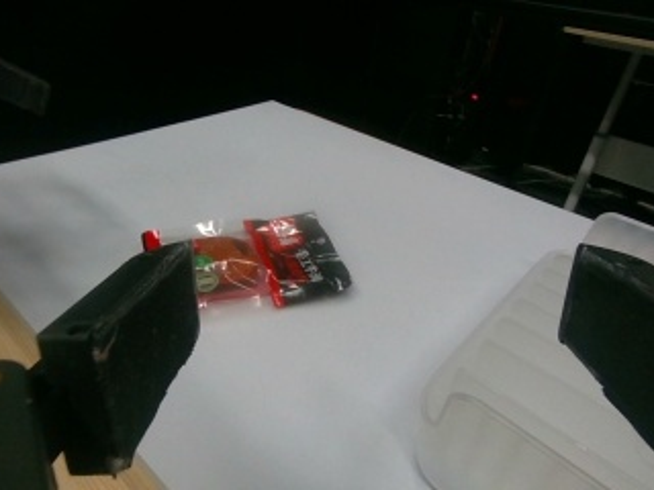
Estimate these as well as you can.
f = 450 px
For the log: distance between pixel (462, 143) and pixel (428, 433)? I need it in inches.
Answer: approximately 79.9 inches
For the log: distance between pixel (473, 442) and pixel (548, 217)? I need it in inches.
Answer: approximately 15.3 inches
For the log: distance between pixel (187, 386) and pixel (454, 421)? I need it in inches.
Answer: approximately 6.7 inches
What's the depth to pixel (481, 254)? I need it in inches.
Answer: approximately 17.0 inches
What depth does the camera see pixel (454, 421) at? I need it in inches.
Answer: approximately 7.6 inches
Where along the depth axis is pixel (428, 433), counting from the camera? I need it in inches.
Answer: approximately 8.5 inches
